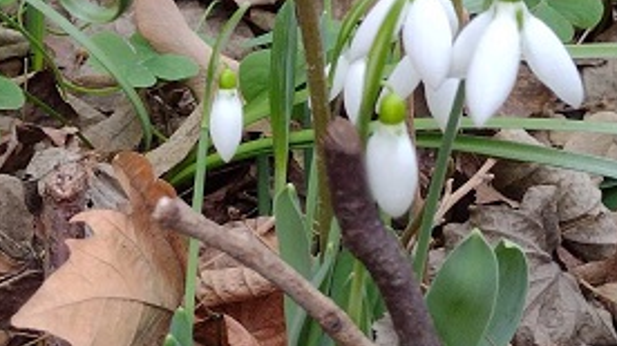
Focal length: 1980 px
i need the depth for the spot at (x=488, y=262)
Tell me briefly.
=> Somewhere near 40.5 cm.
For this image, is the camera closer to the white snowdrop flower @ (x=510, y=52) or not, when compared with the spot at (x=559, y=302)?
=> yep
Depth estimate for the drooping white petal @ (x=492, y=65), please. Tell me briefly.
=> The drooping white petal @ (x=492, y=65) sits about 36.4 cm away.
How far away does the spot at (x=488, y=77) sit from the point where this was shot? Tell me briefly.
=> About 36.4 cm.
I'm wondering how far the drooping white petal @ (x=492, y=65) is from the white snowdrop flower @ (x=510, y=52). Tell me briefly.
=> Just about 0.4 cm.
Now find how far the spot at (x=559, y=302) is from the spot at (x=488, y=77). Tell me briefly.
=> 20.7 cm or so.
